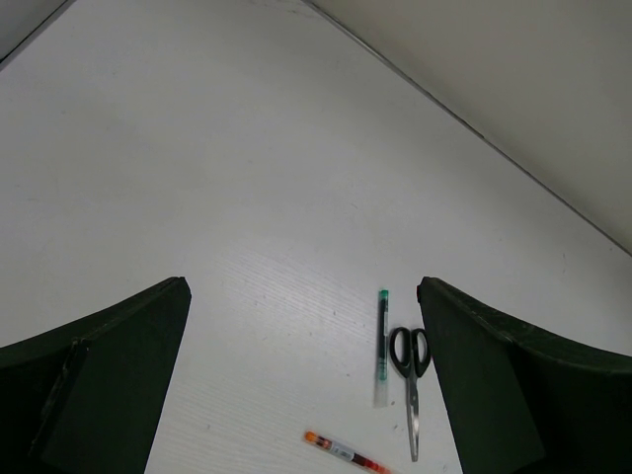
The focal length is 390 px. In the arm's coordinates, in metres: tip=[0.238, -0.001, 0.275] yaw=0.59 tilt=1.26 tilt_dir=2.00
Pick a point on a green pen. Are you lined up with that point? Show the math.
Green pen: at (382, 301)
Spot straight below the gripper: (189, 340)
Offset right in the picture ≈ 0.233 m
Offset up in the picture ≈ 0.056 m
Picture right, in the arm's axes = (cos(yaw), sin(yaw)) = (cos(0.59), sin(0.59)) = (0.831, 0.556)
Picture up, in the arm's axes = (-sin(yaw), cos(yaw)) = (-0.556, 0.831)
Move = offset right × picture right + offset up × picture up = 0.233 × (0.831, 0.556) + 0.056 × (-0.556, 0.831) = (0.162, 0.176) m
New position = tip + move = (0.238, -0.001) + (0.162, 0.176) = (0.400, 0.175) m
Distance to move = √(0.162² + 0.176²) = 0.239 m
Lined up (within 0.02 m)? 0.239 ≥ 0.02, so no
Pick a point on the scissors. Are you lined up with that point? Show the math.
Scissors: at (411, 365)
Spot straight below the gripper: (189, 340)
Offset right in the picture ≈ 0.271 m
Offset up in the picture ≈ -0.023 m
Picture right, in the arm's axes = (cos(yaw), sin(yaw)) = (cos(0.59), sin(0.59)) = (0.831, 0.556)
Picture up, in the arm's axes = (-sin(yaw), cos(yaw)) = (-0.556, 0.831)
Move = offset right × picture right + offset up × picture up = 0.271 × (0.831, 0.556) + (-0.023) × (-0.556, 0.831) = (0.238, 0.132) m
New position = tip + move = (0.238, -0.001) + (0.238, 0.132) = (0.476, 0.131) m
Distance to move = √(0.238² + 0.132²) = 0.272 m
Lined up (within 0.02 m)? 0.272 ≥ 0.02, so no
